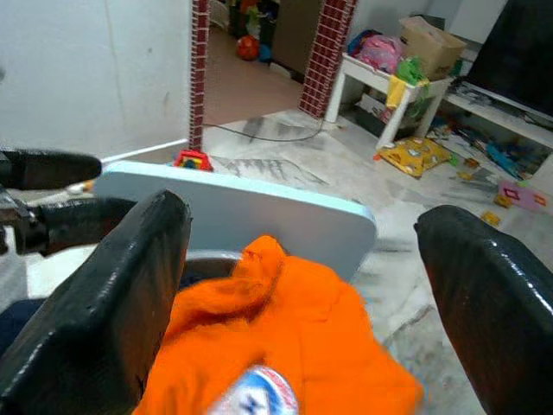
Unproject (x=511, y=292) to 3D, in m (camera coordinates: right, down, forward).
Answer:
(0.043, 0.016, 0.064)

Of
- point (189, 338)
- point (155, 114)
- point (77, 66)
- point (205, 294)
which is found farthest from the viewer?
point (155, 114)

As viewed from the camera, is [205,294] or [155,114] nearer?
[205,294]

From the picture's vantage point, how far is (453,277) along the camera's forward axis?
8.3cm

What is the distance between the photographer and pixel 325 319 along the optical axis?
334 millimetres

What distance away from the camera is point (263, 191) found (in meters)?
0.425

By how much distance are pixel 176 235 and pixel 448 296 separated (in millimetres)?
68

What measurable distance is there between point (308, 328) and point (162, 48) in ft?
3.603

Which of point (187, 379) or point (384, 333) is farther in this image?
point (384, 333)

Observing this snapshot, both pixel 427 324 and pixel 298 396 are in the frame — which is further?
pixel 427 324

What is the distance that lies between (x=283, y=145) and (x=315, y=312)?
1.305m

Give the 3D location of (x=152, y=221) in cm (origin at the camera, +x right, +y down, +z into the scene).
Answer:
(-2.7, 0.4, 7.6)

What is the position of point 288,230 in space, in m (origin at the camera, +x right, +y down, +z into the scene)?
(0.015, 0.034, 0.453)

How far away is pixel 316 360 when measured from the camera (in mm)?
299

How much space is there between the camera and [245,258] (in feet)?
1.340

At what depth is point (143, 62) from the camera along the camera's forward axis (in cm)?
111.7

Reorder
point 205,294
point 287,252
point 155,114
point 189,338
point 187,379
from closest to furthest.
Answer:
1. point 187,379
2. point 189,338
3. point 205,294
4. point 287,252
5. point 155,114

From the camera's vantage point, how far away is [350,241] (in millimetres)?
460

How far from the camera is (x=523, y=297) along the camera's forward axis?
61 millimetres

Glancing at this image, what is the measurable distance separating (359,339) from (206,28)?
116.5 centimetres

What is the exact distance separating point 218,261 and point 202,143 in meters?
1.132

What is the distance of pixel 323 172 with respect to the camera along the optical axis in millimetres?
1503

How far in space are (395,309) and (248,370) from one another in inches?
35.72
